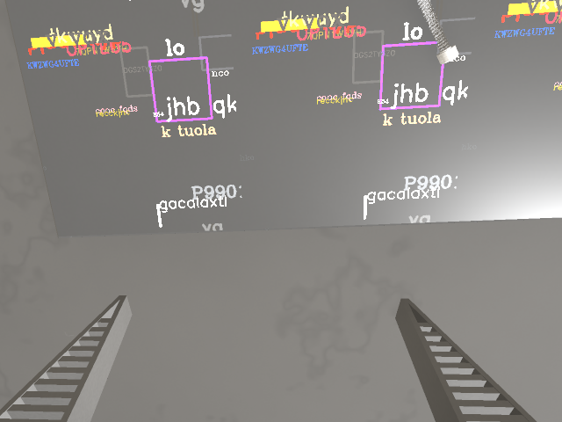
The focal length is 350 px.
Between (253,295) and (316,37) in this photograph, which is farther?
(253,295)

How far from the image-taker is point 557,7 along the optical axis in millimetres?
98

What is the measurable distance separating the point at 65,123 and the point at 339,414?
166 millimetres

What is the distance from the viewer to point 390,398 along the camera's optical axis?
165 mm

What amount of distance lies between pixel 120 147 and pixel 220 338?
0.093 m

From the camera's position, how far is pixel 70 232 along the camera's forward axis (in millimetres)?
109

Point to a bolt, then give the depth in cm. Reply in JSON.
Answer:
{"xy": [438, 34], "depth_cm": 9.5}

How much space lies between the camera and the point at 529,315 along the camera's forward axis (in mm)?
155

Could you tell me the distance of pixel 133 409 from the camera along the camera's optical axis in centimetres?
16.2

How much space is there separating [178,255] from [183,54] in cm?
7.8

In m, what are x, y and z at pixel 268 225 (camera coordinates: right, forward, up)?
(-0.005, 0.111, -0.005)

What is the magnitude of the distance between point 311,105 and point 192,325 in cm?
10.5

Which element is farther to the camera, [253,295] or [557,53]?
[253,295]

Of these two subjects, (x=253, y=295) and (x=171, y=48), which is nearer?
(x=171, y=48)

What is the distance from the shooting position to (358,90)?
0.101 metres

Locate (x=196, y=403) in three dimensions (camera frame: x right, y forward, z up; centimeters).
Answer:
(-4.1, 16.2, -9.1)

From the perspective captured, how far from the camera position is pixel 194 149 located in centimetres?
10.3

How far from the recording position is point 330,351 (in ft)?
0.513
